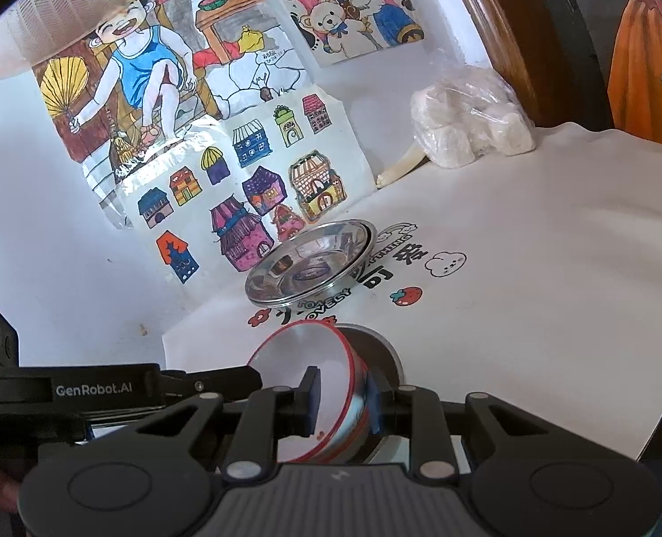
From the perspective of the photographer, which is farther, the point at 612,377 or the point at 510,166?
the point at 510,166

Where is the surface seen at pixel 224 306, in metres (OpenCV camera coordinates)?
(-0.153, 0.053, 0.452)

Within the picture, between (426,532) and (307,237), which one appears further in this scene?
(307,237)

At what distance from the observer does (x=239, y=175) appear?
1.526 ft

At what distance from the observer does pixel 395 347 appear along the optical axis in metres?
0.249

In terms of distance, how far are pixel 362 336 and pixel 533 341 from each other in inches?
4.69

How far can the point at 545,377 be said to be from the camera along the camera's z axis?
161mm

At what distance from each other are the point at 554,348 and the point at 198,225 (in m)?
0.461

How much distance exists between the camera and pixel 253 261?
0.509m

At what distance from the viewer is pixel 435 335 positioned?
0.780ft

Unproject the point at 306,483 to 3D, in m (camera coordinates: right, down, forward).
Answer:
(-0.005, 0.038, 0.050)

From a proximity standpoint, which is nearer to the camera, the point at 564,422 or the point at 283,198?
the point at 564,422

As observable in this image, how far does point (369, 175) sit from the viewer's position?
1.807ft

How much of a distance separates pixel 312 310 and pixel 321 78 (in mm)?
378

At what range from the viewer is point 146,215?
421 mm

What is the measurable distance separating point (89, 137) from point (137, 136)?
78 millimetres

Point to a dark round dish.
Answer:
[388, 346]

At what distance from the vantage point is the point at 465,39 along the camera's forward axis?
1.744 feet
